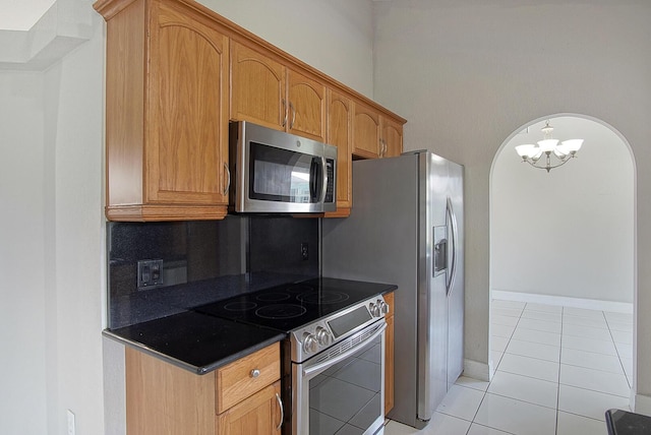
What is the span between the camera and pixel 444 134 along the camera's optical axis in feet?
10.5

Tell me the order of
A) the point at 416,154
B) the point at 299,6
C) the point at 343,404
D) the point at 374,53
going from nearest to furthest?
the point at 343,404, the point at 416,154, the point at 299,6, the point at 374,53

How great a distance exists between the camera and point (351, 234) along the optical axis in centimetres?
262

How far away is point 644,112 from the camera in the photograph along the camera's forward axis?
8.09ft

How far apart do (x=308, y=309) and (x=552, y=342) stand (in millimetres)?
3251

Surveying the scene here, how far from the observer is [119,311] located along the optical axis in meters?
1.56

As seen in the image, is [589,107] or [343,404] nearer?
[343,404]

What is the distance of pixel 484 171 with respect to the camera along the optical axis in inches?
119

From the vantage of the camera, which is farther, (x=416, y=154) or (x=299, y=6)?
(x=299, y=6)

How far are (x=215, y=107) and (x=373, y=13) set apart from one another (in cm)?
279

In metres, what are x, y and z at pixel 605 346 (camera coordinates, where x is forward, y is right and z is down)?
(3.65, 2.88, 1.32)

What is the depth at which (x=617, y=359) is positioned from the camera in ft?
10.9

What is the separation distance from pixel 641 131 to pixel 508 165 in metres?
3.04

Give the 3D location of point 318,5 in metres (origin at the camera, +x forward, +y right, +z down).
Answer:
(2.93, -0.05, -1.75)

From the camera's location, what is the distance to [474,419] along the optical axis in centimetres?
242

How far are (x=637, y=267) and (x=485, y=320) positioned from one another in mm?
1103

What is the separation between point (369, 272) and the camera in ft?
8.37

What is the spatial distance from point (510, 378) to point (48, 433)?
325 centimetres

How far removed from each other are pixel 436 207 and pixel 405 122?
1.23 metres

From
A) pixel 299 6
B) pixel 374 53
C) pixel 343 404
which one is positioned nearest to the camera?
pixel 343 404

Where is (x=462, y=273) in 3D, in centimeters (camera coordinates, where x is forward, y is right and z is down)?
(302, 116, 48)

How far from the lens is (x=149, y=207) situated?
53.9 inches

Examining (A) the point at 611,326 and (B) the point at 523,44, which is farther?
(A) the point at 611,326
